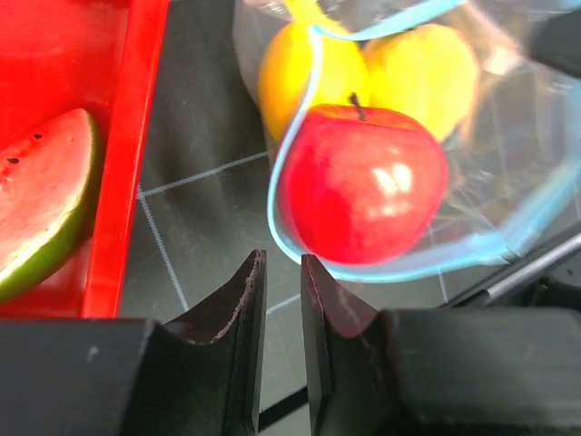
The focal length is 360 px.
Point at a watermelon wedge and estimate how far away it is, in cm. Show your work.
Pixel: (51, 168)
Opposite edges: (52, 120), (52, 273)
Span in the image = 273 - 120 = 153 px
Physical span ≈ 8.1 cm
Depth = focal length * physical span / span in the image = 360 * 8.1 / 153 = 19.1 cm
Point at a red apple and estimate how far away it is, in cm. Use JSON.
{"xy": [364, 177], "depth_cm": 13.6}
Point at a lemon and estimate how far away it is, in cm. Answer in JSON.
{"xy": [422, 68], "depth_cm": 19.4}
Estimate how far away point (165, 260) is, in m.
0.232
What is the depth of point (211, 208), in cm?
24.1
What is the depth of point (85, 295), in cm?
14.7
